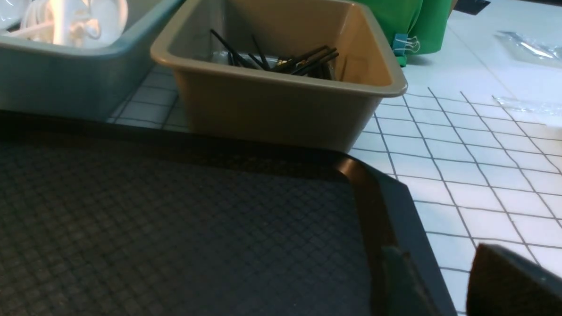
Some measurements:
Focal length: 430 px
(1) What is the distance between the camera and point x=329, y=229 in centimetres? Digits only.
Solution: 33.2
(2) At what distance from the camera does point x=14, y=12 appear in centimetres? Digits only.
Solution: 49.5
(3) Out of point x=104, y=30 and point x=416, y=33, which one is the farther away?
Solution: point x=416, y=33
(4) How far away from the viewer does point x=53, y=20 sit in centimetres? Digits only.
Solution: 43.0
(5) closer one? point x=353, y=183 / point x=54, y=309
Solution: point x=54, y=309
